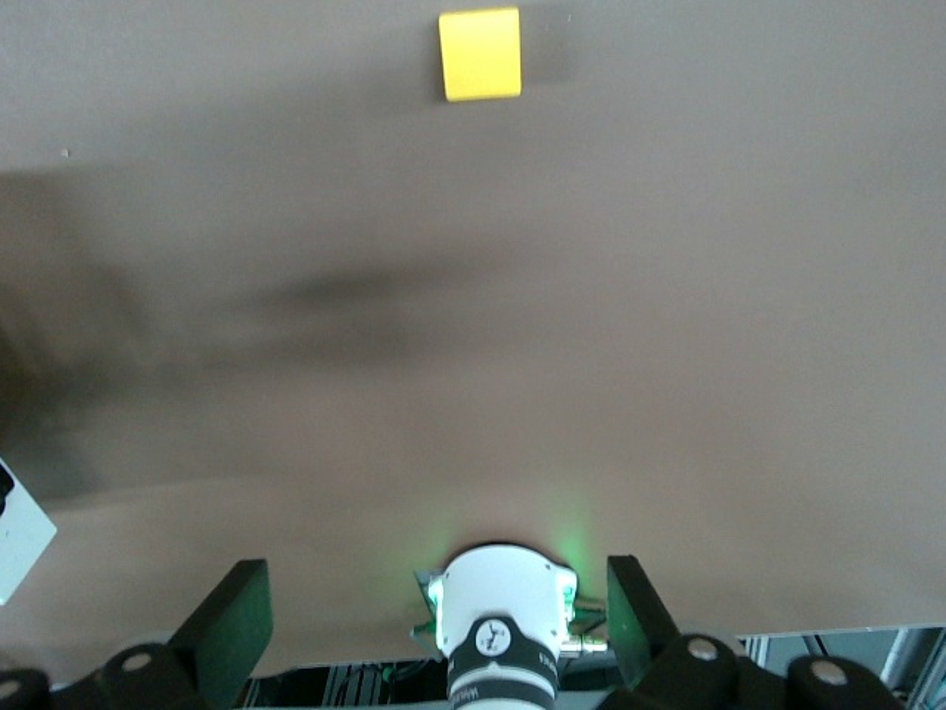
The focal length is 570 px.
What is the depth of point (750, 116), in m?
0.42
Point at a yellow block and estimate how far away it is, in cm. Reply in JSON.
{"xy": [478, 37], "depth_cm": 36.3}
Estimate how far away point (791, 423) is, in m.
0.57
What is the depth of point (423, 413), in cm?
58.1
